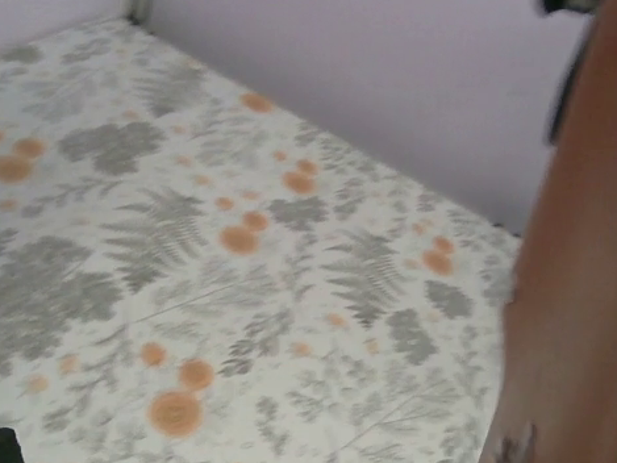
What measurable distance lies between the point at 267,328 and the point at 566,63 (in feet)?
1.729

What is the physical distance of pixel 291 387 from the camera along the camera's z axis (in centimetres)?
48.9

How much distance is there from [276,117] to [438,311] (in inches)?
14.05

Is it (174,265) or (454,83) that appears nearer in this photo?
(174,265)

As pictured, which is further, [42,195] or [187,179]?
[187,179]

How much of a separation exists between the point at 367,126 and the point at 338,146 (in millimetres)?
93

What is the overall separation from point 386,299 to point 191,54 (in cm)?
54.0

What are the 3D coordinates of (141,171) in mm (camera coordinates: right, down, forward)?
(-185, -66, 622)

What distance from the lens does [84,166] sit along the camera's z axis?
594 mm

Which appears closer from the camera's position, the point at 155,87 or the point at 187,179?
the point at 187,179

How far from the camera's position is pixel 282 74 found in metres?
0.886

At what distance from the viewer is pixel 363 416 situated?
1.625ft

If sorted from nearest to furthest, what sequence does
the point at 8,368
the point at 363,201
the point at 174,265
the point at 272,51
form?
the point at 8,368, the point at 174,265, the point at 363,201, the point at 272,51

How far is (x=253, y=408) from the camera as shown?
460mm

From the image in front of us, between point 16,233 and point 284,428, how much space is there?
29.3 centimetres

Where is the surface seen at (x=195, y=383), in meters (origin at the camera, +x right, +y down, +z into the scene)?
(-0.093, 0.124, 0.457)

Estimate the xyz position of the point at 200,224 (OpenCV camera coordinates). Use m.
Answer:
(-0.114, -0.007, 0.596)

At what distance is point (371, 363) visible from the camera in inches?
21.38

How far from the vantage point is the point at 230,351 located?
0.493 m

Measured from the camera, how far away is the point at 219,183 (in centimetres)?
65.6

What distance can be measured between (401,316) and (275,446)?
0.221m

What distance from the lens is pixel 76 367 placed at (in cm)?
42.8

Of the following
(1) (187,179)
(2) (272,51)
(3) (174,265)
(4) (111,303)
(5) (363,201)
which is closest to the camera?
(4) (111,303)
